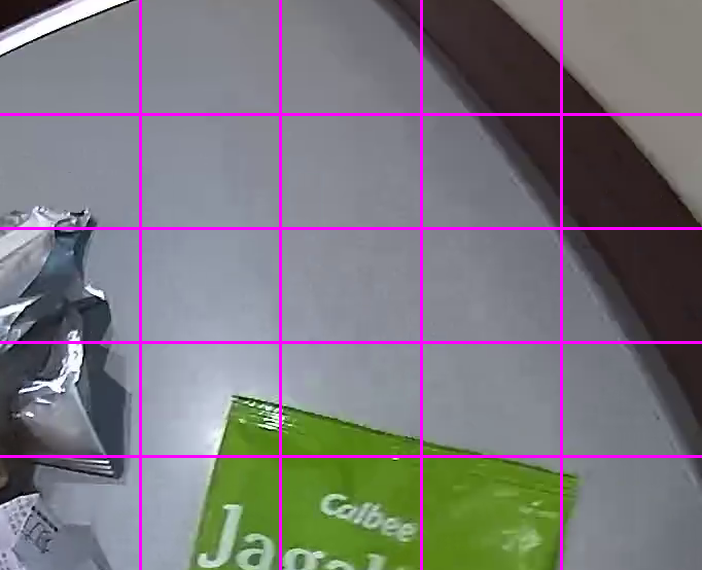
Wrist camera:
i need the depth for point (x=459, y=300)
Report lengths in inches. 7.5 in
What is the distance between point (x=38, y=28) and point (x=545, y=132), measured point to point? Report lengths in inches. 12.3 in
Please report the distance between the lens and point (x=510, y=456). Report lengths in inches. 6.3 in
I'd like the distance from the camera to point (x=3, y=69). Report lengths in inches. 13.2 in
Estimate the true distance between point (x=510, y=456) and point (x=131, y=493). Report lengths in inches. 4.1 in
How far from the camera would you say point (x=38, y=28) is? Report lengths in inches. 13.9 in
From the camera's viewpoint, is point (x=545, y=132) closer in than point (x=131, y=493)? no
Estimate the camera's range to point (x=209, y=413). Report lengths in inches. 6.9 in
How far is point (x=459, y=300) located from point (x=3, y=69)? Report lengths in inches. 12.4 in
